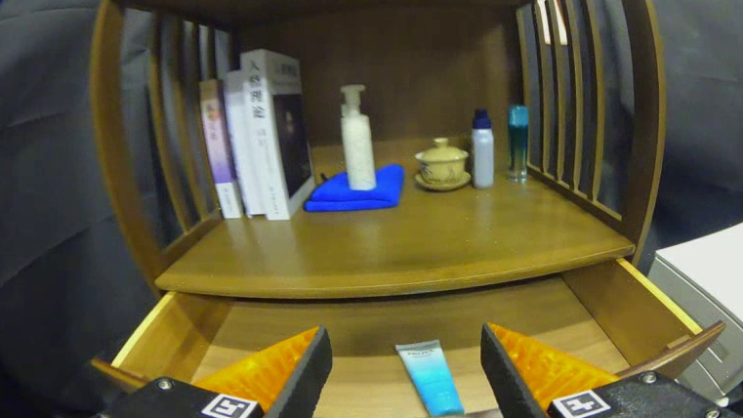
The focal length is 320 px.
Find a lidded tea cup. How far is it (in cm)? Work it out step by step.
Location: (442, 164)
Edge pixels: (418, 165), (466, 165)
Size in the image = 466 - 418 = 48 px
Physical size ≈ 7.3 cm
Distance from the camera = focal length · physical size / size in the image = 320 · 7.3 / 48 = 48.7 cm
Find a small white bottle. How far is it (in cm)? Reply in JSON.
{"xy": [483, 149], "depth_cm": 47.2}
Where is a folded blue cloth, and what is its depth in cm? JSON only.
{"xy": [350, 199], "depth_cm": 44.9}
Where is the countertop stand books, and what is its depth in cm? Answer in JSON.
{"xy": [267, 135], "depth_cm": 38.8}
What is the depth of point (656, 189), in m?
0.242
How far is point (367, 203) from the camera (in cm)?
44.4
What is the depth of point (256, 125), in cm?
38.2
